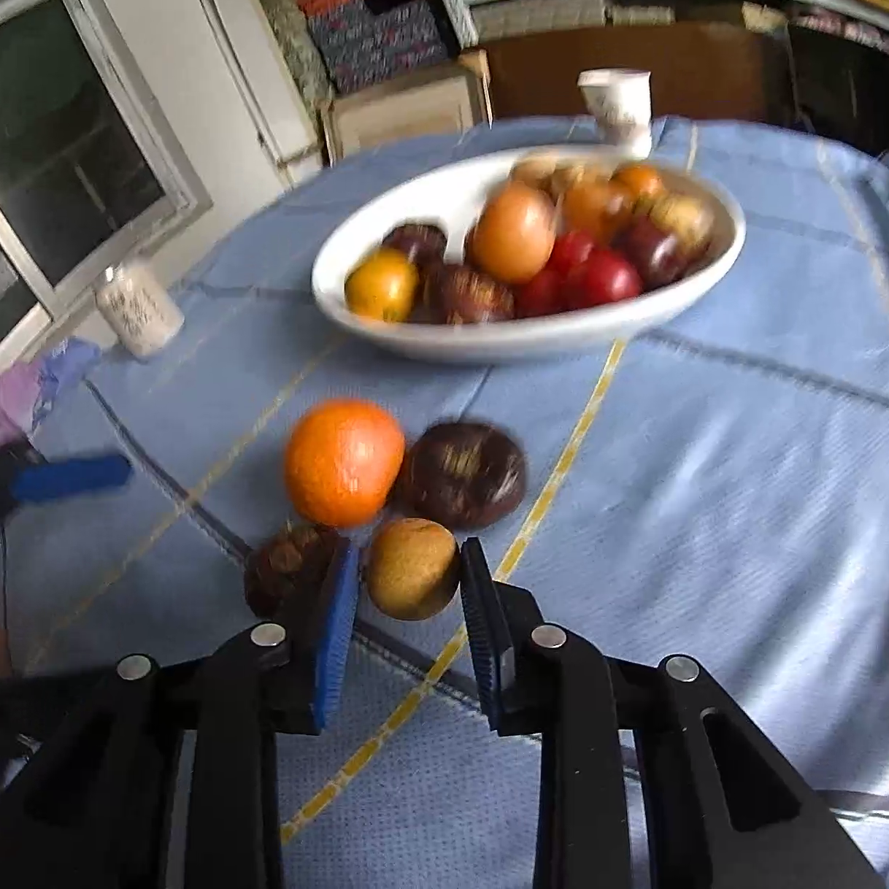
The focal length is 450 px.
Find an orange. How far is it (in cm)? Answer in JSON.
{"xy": [344, 461], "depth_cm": 14.5}
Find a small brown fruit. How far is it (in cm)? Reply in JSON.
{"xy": [412, 568], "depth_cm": 11.4}
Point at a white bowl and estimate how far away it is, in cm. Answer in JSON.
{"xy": [525, 339], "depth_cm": 15.8}
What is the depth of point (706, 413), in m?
0.149
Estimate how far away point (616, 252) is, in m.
0.172
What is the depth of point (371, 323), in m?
0.194
